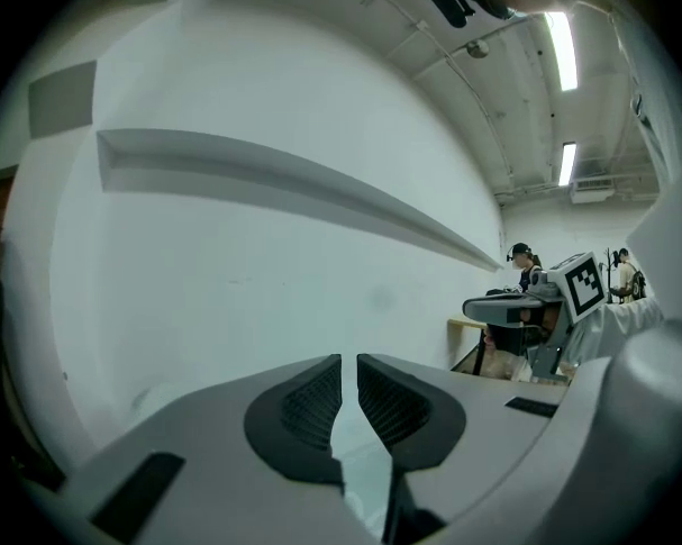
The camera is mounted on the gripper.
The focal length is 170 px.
[request] How far is it from the spot at (501, 311) over to the spot at (317, 333) (cm)? Leave out the unit.
[reply] 66.0
[request] What's the camera depth reading for the spot at (356, 202) (cm)? Leave out the unit.
[reply] 81.6
[request] Which is closest to the camera between the spot at (502, 252) and the spot at (501, 311)?
[reply] spot at (501, 311)
